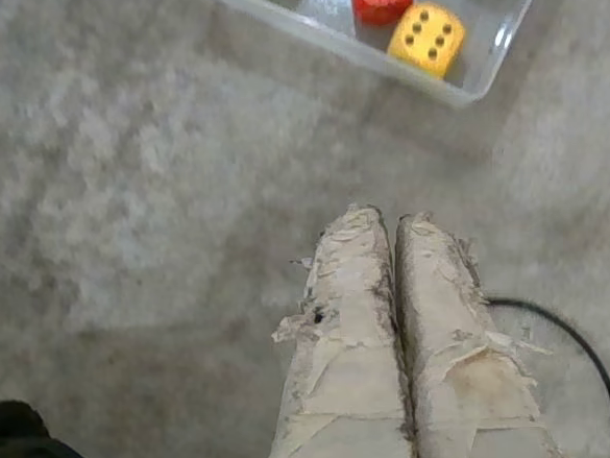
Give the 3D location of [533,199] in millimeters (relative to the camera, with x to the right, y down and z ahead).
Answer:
(193, -24, 562)

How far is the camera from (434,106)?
1.894 ft

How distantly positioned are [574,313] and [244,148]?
315mm

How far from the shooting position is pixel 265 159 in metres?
0.591

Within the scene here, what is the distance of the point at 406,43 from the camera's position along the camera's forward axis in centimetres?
53.0

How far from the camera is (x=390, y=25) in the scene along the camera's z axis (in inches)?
22.72

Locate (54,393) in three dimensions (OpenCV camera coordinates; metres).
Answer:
(-0.223, 0.148, 0.599)

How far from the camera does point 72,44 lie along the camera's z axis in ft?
2.028

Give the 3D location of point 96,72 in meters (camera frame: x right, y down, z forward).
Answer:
(-0.185, -0.138, 0.614)

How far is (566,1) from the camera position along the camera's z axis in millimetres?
570

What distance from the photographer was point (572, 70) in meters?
0.566

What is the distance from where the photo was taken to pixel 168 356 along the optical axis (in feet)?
1.933

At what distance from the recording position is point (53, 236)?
23.94 inches

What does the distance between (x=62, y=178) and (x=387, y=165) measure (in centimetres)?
28.9

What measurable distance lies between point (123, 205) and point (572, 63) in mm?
406

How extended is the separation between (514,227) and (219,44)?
0.301 m

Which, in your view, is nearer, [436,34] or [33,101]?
[436,34]

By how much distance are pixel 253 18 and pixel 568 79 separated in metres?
0.275

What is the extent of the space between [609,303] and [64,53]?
0.523m
